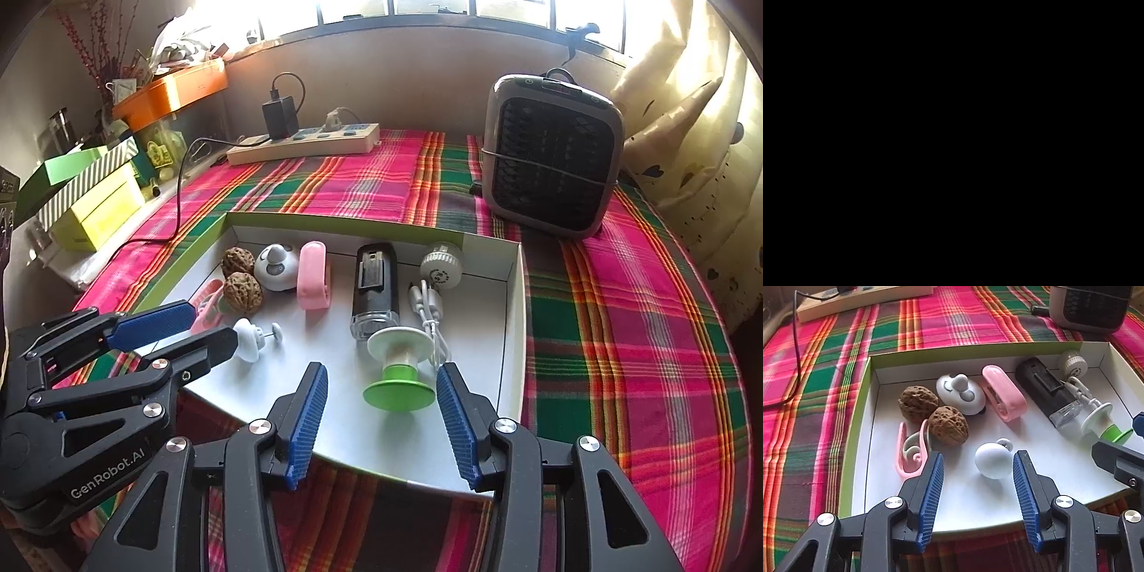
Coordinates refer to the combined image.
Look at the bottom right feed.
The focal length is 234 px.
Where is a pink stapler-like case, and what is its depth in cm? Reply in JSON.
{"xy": [1004, 392], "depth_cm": 17.6}
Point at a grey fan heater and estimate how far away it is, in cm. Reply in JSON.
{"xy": [1091, 288], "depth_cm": 24.4}
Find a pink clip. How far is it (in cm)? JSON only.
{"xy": [913, 451], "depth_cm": 15.1}
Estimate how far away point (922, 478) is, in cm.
9.4
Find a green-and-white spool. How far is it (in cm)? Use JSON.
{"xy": [1103, 423], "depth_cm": 15.9}
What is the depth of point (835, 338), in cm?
27.2
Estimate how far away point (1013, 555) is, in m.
0.12
